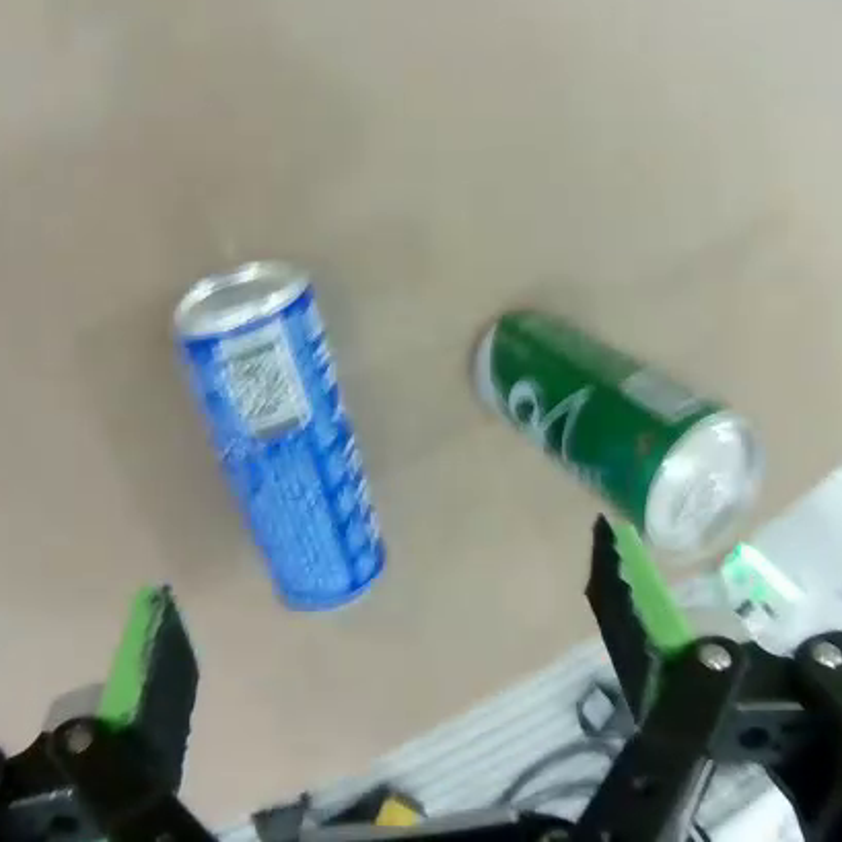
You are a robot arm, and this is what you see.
<question>What's the span of the blue can at pixel x=281, y=437 along its longest direction? (Unit: cm) Tell me briefly.</question>
<answer>Looks like 14.3 cm.</answer>
<question>I need the width of the green can at pixel x=620, y=437. (Unit: cm) Tell me briefly.</question>
<answer>About 4.9 cm across.</answer>
<question>I'd like to know the width of the blue can at pixel x=281, y=437. (Unit: cm) Tell me briefly.</question>
<answer>It's about 5.1 cm across.</answer>
